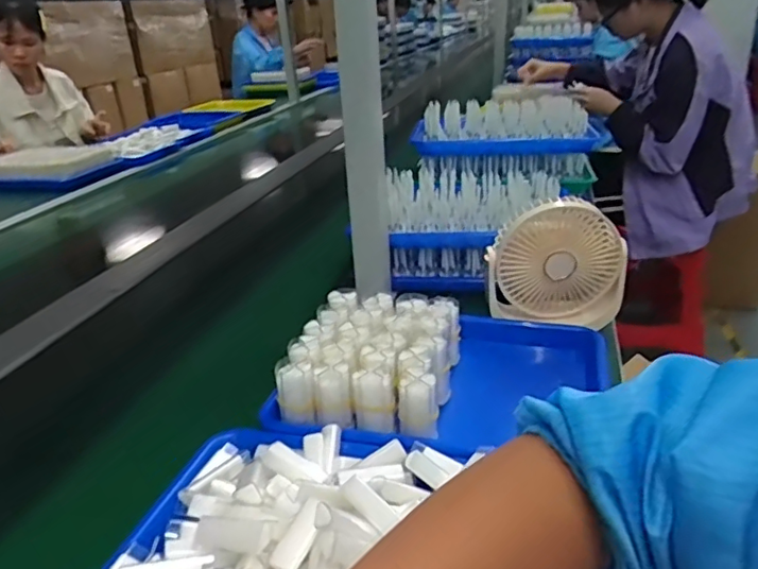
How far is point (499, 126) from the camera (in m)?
1.020
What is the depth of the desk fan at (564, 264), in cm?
73.1
